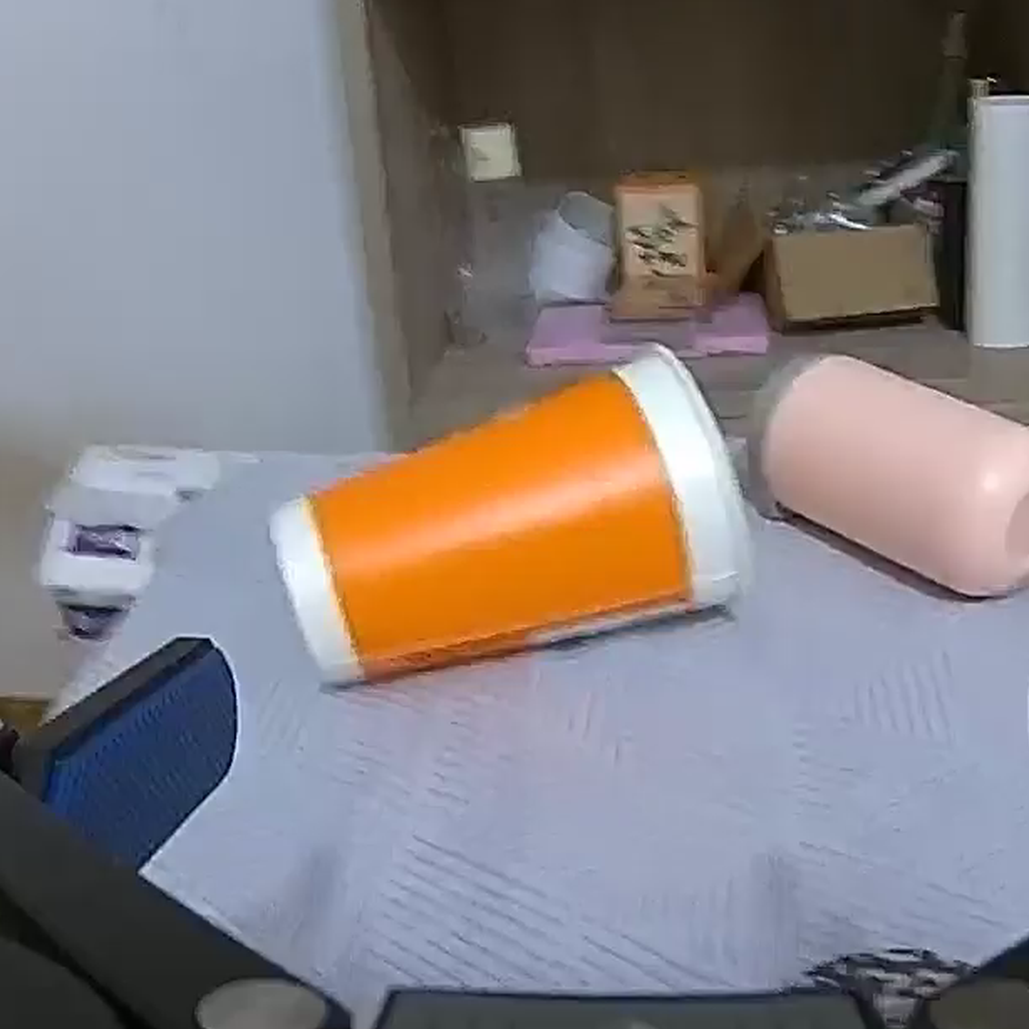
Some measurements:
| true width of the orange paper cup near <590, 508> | 72 millimeters |
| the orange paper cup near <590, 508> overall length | 140 millimeters |
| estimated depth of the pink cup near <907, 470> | 417 millimeters |
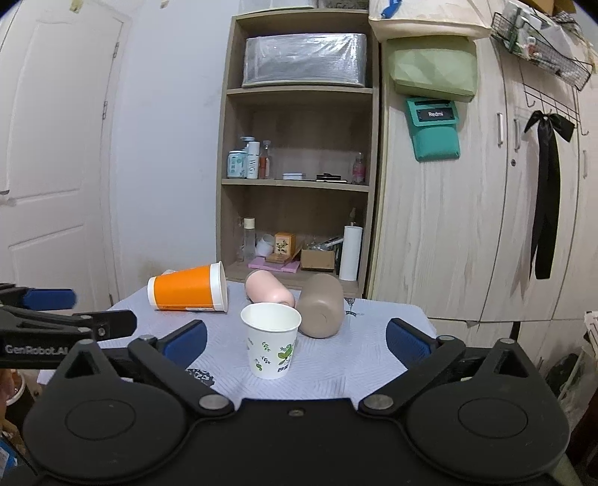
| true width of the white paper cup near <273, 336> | 57 millimeters |
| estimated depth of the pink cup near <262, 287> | 483 millimeters |
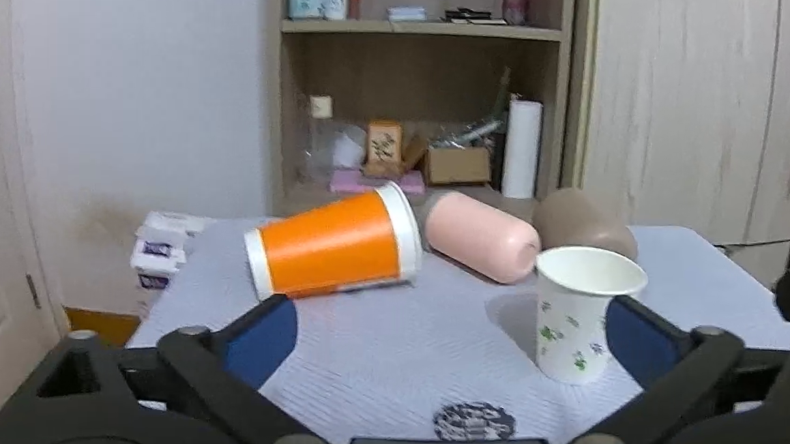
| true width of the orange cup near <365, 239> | 71 millimeters |
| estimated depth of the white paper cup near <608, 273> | 349 millimeters |
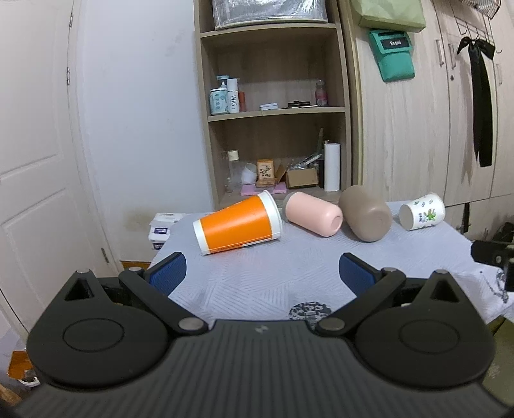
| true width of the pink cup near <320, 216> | 60 millimeters |
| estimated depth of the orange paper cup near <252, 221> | 386 millimeters |
